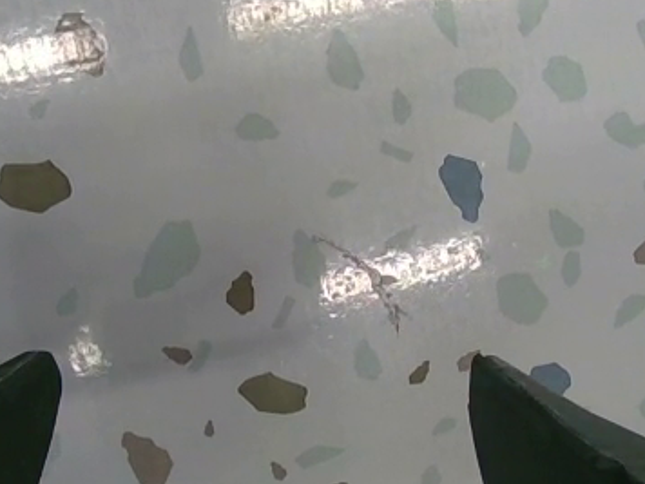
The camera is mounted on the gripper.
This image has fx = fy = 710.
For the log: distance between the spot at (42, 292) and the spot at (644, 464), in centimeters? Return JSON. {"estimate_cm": 15.8}
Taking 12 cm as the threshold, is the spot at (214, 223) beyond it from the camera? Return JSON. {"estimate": true}
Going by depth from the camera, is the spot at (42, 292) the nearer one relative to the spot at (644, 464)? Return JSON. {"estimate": false}
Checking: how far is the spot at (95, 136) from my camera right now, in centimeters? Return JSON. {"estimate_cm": 18.8}
